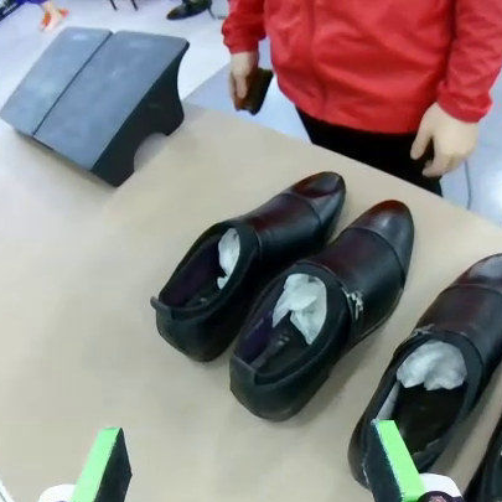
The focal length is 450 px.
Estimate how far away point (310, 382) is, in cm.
38.2
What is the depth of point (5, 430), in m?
0.506
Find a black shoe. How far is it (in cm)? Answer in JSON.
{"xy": [285, 334], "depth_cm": 43.0}
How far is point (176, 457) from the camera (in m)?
0.436
